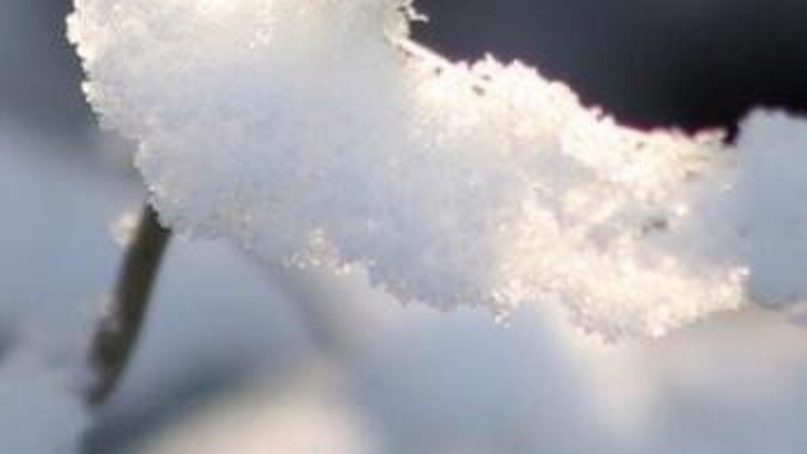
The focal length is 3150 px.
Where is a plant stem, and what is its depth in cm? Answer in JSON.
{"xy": [126, 308], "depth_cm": 26.6}
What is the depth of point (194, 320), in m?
0.280
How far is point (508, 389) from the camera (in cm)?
27.2
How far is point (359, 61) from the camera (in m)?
0.226
